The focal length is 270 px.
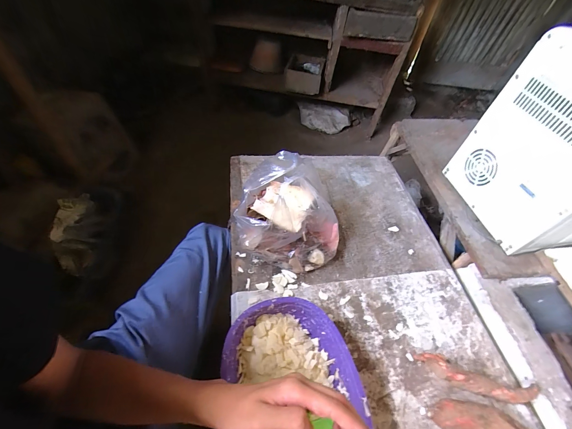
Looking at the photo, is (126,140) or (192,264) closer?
(192,264)

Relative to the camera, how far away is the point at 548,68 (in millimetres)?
561

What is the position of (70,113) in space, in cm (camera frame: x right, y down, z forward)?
(-96.7, -45.2, 120.9)

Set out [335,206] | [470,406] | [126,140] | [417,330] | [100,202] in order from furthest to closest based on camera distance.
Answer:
1. [126,140]
2. [100,202]
3. [335,206]
4. [417,330]
5. [470,406]

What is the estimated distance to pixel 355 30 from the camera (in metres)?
1.524

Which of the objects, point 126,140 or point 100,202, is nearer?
point 100,202

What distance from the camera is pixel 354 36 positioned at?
154.1cm

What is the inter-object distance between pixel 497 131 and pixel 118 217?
164.4cm

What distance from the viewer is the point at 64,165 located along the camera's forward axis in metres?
1.314

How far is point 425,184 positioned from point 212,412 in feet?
5.831

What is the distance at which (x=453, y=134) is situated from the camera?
1.002m

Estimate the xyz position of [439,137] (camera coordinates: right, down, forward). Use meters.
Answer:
(0.572, -0.287, 1.002)

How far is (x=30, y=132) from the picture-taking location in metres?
1.218

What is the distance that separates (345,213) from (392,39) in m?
1.379

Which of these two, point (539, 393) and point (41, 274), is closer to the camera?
point (539, 393)

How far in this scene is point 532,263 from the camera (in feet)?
2.207

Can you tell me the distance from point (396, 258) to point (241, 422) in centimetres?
55.3

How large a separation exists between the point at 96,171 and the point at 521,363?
1.758m

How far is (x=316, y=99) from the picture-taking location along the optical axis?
188.4 centimetres

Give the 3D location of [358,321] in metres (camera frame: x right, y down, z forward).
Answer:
(0.156, 0.231, 0.579)

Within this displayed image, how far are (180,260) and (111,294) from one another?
702mm

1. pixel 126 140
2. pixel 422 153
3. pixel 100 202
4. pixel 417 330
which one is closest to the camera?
pixel 417 330

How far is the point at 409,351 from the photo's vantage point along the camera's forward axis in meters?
0.553
